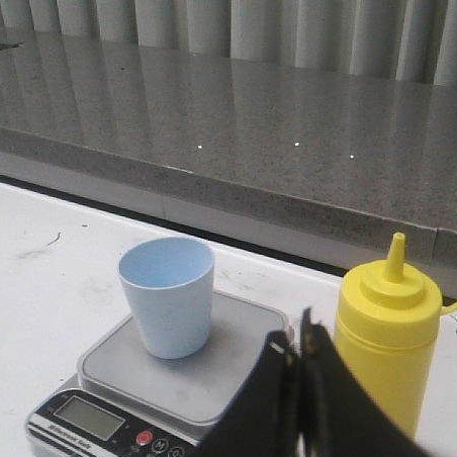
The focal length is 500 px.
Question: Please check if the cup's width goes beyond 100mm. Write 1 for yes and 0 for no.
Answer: 0

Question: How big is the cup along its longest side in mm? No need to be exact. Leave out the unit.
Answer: 103

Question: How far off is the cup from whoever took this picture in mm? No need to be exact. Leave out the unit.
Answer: 377

